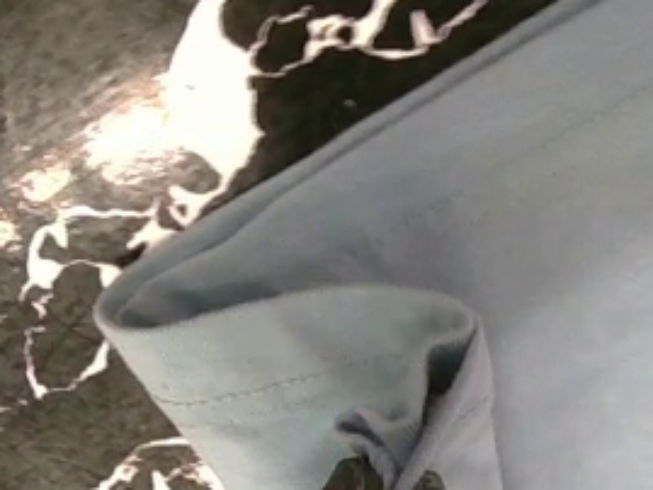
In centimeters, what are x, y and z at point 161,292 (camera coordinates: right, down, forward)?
(-2.9, 0.9, 17.0)

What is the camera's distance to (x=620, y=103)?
15.8 centimetres

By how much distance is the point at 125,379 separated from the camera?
180 millimetres

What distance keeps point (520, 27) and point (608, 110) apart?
0.021 metres

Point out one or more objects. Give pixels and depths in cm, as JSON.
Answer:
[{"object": "hem", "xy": [282, 379], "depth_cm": 17.4}]

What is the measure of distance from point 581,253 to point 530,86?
0.033 metres

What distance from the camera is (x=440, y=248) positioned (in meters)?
0.169

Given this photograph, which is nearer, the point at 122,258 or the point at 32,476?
the point at 122,258

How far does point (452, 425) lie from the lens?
6.65 inches

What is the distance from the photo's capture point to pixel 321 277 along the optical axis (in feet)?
0.562

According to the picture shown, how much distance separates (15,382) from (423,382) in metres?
0.076

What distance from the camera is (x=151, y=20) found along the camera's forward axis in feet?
0.494

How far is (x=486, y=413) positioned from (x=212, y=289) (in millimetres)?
58

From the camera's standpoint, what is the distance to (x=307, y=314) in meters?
0.170

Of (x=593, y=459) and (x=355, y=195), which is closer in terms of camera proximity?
(x=355, y=195)

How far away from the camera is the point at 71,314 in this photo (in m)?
0.173

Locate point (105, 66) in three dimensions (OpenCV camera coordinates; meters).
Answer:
(-0.034, -0.027, 0.154)
